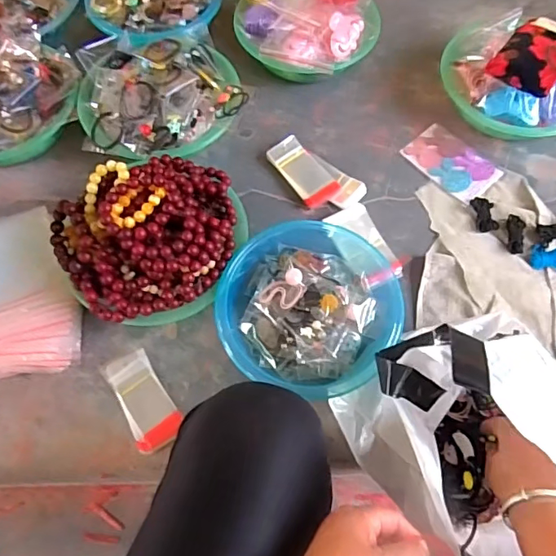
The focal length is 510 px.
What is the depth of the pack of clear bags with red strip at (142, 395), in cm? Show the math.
Endpoints: (123, 356), (165, 446)
True span ≈ 12.5 cm
Span in pixels = √((165 - 123)² + (446 - 356)²) = 99 px
Depth = focal length · true span / span in pixels = 510 · 12.5 / 99 = 64.4 cm
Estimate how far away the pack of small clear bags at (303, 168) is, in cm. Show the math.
Endpoints: (279, 142), (328, 202)
True span ≈ 11.7 cm
Span in pixels = √((328 - 279)² + (202 - 142)²) = 77 px
Depth = focal length · true span / span in pixels = 510 · 11.7 / 77 = 77.5 cm
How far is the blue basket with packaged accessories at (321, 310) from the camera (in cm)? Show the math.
Endpoints: (214, 310), (406, 310)
True span ≈ 24.6 cm
Span in pixels = 406 - 214 = 192 px
Depth = focal length · true span / span in pixels = 510 · 24.6 / 192 = 65.3 cm
